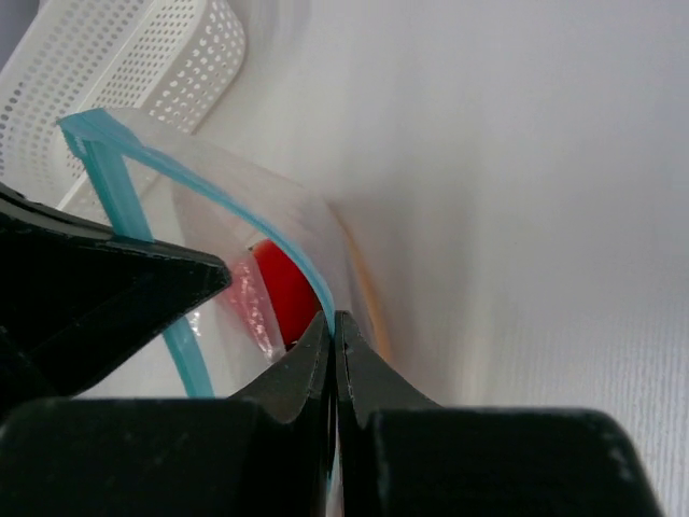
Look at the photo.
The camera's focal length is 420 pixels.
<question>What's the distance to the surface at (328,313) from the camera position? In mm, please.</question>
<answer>Close to 135 millimeters.</answer>
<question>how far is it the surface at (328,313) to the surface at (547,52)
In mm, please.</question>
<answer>approx 293 millimeters</answer>
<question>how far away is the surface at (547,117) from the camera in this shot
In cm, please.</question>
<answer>30.4 centimeters from the camera.</answer>
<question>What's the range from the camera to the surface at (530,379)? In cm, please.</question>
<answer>It's 28.3 centimeters away.</answer>
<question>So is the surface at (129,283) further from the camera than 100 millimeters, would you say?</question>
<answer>Yes</answer>
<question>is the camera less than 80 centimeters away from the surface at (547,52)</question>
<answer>Yes</answer>
